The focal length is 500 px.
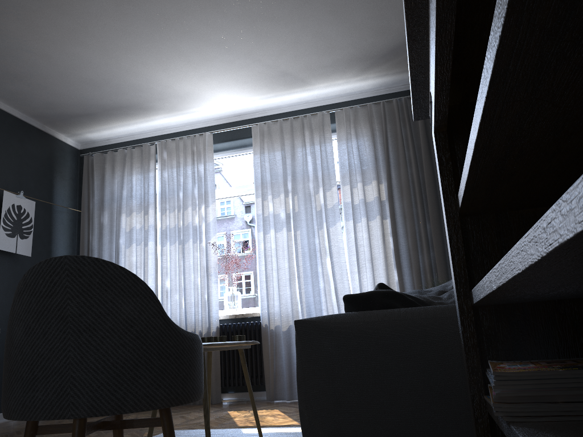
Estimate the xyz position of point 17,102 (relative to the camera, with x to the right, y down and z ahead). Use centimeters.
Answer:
(-270, -122, 497)

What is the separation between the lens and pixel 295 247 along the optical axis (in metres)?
4.88

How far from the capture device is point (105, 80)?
15.3 ft

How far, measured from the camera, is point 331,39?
14.0ft

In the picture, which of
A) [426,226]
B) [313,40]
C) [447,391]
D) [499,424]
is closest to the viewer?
[499,424]

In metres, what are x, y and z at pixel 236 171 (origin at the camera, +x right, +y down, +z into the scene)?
(-0.62, -0.62, 5.70)

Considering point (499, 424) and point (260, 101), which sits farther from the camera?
point (260, 101)

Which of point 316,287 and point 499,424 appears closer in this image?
point 499,424

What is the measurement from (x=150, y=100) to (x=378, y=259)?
9.09 feet

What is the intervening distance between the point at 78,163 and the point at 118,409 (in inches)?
204

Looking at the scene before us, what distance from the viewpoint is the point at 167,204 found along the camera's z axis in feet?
17.7

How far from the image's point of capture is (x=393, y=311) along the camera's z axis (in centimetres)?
148

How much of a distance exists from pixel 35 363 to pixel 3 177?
410cm

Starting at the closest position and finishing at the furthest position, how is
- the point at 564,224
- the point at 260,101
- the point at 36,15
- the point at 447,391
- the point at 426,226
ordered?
the point at 564,224
the point at 447,391
the point at 36,15
the point at 426,226
the point at 260,101

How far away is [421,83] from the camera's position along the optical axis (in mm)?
1265

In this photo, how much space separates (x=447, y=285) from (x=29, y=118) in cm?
488

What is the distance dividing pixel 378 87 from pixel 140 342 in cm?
428

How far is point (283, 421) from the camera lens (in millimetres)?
3462

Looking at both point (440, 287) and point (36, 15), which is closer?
point (440, 287)

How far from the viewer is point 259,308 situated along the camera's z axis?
528 centimetres

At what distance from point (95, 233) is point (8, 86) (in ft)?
5.64

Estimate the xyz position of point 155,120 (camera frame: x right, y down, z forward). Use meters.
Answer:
(-1.50, -1.17, 5.56)

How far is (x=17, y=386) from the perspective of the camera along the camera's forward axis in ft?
4.83
